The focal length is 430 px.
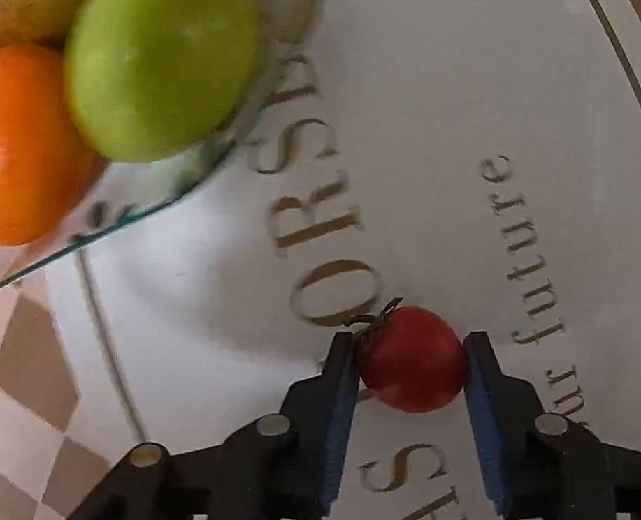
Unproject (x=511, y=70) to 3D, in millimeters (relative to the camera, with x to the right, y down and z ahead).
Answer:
(70, -72, 138)

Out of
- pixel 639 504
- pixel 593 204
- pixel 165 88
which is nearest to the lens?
pixel 639 504

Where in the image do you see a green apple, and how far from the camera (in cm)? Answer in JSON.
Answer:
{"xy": [163, 63], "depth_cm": 9.1}

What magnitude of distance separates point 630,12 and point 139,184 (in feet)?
0.714

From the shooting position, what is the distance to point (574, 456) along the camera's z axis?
0.061 meters

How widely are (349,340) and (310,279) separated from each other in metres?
0.032

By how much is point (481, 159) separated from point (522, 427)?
96mm

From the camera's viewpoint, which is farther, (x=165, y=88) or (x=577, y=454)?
(x=165, y=88)

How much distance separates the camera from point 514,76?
0.138m

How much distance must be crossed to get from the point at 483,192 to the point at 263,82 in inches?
3.23

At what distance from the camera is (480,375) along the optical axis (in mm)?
94

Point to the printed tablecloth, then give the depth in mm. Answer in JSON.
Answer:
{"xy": [460, 50], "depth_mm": 139}

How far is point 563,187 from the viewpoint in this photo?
13.6cm

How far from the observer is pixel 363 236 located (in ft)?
0.462

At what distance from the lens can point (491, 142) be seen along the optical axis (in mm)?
138

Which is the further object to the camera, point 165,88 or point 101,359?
point 101,359

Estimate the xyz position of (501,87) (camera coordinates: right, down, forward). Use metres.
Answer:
(0.065, -0.064, 0.138)

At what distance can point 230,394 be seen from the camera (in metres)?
0.143

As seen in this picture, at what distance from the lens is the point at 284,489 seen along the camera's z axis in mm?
69
